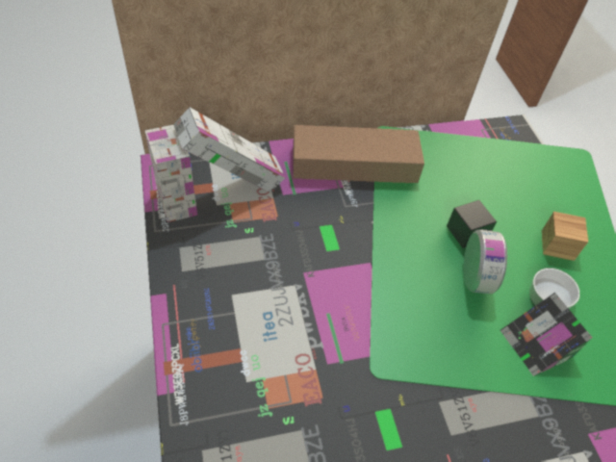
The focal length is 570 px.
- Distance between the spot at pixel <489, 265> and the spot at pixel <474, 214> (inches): 4.5
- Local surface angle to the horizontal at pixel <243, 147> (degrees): 46
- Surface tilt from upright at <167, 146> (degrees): 90
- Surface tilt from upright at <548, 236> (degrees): 0
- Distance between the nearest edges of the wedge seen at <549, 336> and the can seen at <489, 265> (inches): 1.7
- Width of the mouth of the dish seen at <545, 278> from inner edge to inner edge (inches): 2.4
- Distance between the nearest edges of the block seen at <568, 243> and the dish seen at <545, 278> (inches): 1.6
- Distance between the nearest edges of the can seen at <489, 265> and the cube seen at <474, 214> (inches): 0.3
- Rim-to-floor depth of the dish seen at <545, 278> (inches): 0.8
